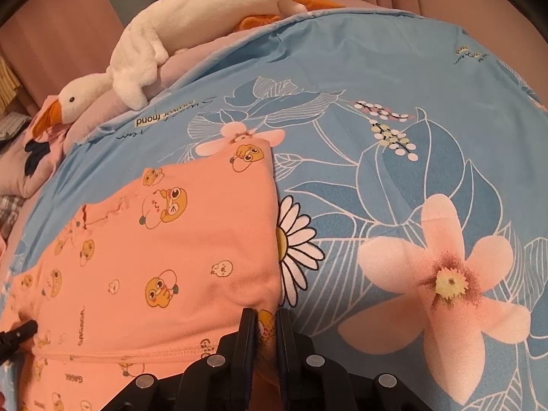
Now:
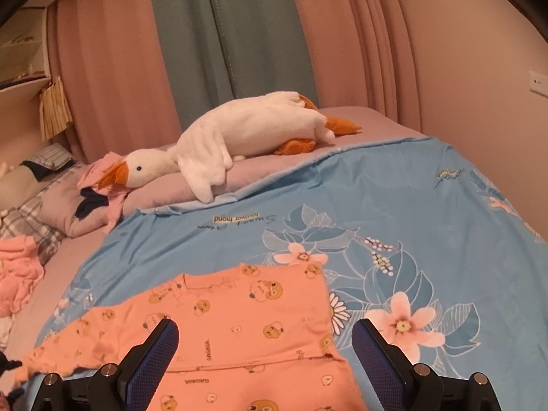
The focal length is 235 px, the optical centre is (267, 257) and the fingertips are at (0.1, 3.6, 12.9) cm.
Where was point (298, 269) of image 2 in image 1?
[223, 158]
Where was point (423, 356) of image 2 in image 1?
[491, 364]
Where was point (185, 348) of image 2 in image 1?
[65, 323]
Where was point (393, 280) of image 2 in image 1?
[421, 169]
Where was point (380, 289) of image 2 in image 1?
[395, 189]
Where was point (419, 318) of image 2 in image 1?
[483, 264]
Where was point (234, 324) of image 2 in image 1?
[112, 278]
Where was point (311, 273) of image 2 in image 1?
[241, 161]
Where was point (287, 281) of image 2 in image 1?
[198, 182]
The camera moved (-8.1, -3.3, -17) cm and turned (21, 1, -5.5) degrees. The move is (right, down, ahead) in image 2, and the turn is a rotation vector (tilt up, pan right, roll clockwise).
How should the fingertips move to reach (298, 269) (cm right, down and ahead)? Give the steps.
Match in image 1: (223, 158)
Lens distortion: small
With the camera's turn undone = (223, 158) rotated by (-21, -1, 5.5) degrees = (227, 246)
Shift in x = 227 − 298 = -71 px
Pixels from centre = 227 − 267 = -40 px
Depth = (focal length × move right − pixels from centre × move ahead) / shift = (235 × (-8.1) − (-40) × (-17)) / (-71) = (-1903.5 − 680) / (-71) = -2583.5 / (-71) = 36.4 cm
Right of the camera = (x − centre x) × depth / focal length = (298 − 267) × 36.4 / 235 = 4.8 cm
Down from the camera = (y − centre y) × depth / focal length = (269 − 257) × 36.4 / 235 = 1.9 cm
From the fingertips = (right, down, depth) − fingertips = (4.8, 1.9, 36.4) − (0.1, 3.6, 12.9) = (4.7, -1.7, 23.5) cm
Between the fingers? no
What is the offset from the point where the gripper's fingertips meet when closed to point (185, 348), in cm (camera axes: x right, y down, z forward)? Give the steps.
Match in image 1: (65, 323)
Lens distortion: too large to triangulate
Depth by eye ≈ 28.7 cm
Right of the camera ≈ -11.0 cm
Down from the camera ≈ 12.2 cm
From the fingertips = (right, down, depth) − fingertips = (-11.0, 12.2, 28.7) − (0.1, 3.6, 12.9) = (-11.1, 8.6, 15.8) cm
Between the fingers? no
